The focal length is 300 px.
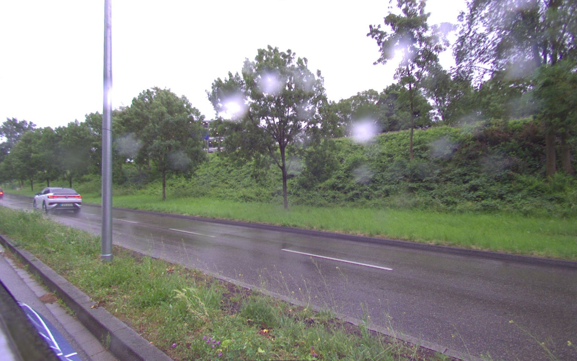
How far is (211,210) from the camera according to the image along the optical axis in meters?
18.5

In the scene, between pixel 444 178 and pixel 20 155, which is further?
pixel 20 155

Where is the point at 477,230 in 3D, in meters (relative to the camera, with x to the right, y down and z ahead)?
(5.74, 1.48, 8.92)

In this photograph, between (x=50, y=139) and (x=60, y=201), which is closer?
(x=60, y=201)

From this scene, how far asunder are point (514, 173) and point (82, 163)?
38.6 m

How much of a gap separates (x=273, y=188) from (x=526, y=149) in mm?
16089

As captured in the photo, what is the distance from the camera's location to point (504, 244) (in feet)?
25.6

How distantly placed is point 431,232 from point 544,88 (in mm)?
4927

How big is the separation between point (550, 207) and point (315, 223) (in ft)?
31.5

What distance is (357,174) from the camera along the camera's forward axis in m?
21.9

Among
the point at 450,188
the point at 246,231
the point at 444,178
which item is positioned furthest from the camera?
the point at 444,178

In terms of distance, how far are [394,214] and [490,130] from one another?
12386mm

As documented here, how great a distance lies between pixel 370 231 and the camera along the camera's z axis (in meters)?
9.90

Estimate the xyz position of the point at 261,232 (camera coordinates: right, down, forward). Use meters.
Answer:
(-1.03, 2.28, 13.34)

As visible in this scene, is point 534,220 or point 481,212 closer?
point 534,220

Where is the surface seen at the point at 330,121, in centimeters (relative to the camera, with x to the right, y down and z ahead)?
(254, -304, 1632)

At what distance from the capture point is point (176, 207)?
1869 cm

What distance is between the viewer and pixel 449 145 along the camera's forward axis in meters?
20.1

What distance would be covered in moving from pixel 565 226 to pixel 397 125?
39200mm

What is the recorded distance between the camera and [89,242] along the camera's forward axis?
6.89 metres

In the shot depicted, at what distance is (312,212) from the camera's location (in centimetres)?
1646

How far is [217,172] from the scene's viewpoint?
33.9 metres

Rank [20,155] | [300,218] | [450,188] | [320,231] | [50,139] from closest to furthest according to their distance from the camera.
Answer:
1. [320,231]
2. [300,218]
3. [450,188]
4. [50,139]
5. [20,155]
